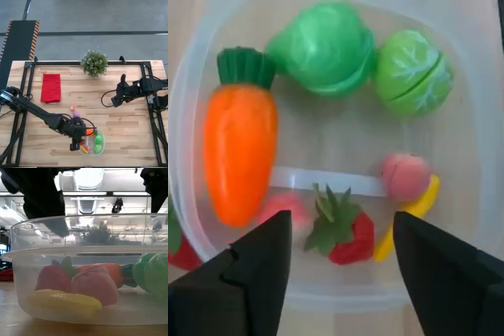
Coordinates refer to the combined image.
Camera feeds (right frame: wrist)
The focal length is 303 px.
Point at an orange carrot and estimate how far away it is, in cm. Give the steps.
Location: (240, 150)
Edge pixels: (240, 47), (240, 227)
Size in pixels = 227 - 47 = 180 px
Physical size ≈ 8.9 cm
Distance = focal length × physical size / size in pixels = 303 × 8.9 / 180 = 15.0 cm
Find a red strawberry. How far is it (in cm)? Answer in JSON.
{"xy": [346, 234], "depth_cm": 15.5}
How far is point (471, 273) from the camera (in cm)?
6.3
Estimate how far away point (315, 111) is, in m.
0.198
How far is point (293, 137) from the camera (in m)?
0.191
